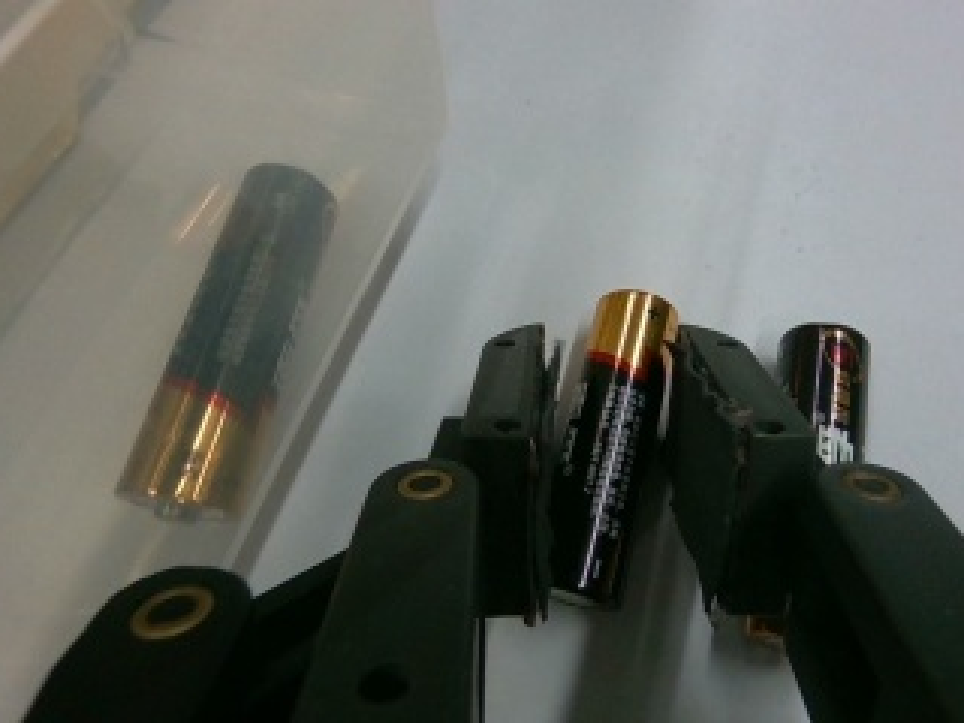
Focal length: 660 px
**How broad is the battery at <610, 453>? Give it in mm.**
around 12 mm

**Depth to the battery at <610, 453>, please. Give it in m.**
around 0.088 m

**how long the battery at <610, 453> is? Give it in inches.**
around 1.8 in

